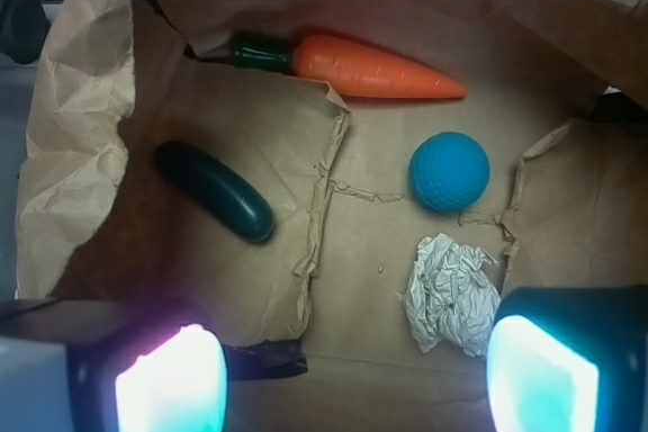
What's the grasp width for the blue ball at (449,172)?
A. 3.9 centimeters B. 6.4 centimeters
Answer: A. 3.9 centimeters
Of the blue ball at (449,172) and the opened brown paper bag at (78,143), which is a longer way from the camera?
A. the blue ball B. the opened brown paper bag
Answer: A. the blue ball
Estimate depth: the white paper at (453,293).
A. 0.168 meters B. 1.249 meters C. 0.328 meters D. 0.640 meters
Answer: A. 0.168 meters
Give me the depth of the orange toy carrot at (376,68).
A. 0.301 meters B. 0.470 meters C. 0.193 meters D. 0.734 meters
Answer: C. 0.193 meters
